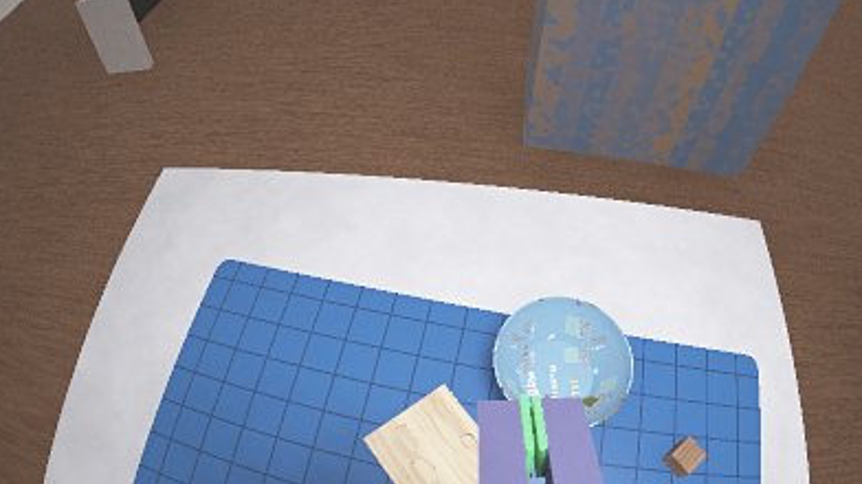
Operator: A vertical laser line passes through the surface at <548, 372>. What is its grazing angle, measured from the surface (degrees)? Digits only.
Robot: 90
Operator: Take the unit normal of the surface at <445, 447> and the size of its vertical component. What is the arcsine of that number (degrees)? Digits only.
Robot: 90
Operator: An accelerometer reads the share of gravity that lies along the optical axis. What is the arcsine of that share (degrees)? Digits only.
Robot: 55
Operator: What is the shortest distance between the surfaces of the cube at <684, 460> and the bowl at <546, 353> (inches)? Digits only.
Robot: 2.8
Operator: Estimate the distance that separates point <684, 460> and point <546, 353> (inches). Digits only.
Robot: 6.7
